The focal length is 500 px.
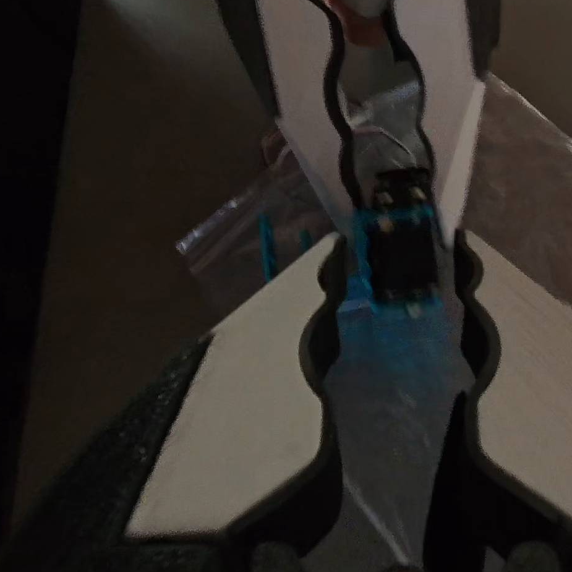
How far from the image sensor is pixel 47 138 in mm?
297

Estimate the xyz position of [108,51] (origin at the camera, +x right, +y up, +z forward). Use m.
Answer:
(-0.094, 0.137, 0.323)

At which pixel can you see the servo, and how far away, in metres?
(402, 259), 0.162 metres

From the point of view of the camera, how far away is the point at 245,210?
0.832ft

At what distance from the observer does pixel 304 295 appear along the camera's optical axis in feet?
0.35

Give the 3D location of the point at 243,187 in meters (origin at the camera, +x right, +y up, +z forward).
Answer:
(-0.016, 0.049, 0.260)

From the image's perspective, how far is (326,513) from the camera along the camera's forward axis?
0.247 feet

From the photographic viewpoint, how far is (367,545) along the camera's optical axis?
0.604 feet

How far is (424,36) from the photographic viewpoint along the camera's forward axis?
0.16 m

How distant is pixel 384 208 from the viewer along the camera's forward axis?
164mm

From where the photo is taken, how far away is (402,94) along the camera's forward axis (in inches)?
9.75
